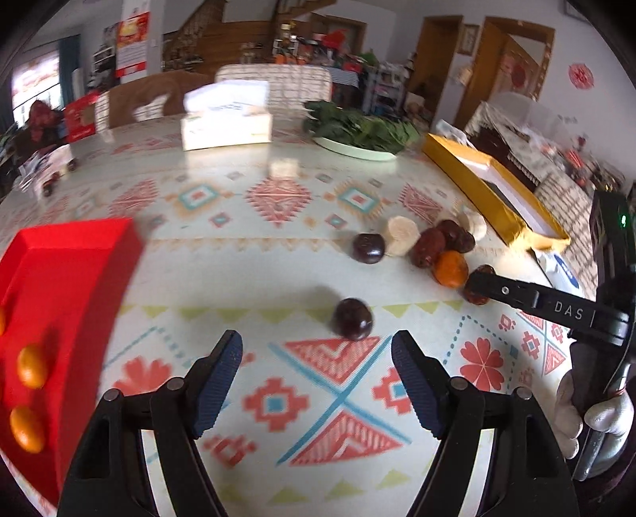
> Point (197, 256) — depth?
Approximately 18.8 centimeters.
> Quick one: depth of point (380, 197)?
Approximately 28.9 centimeters.
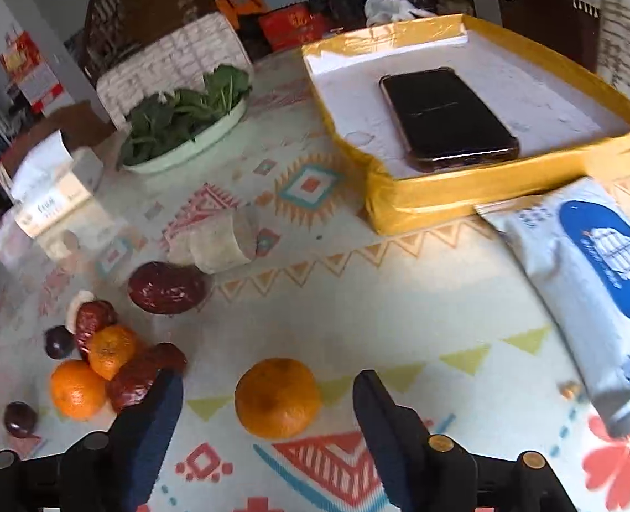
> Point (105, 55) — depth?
Approximately 267.3 centimeters.
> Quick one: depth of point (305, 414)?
Approximately 11.5 centimeters.
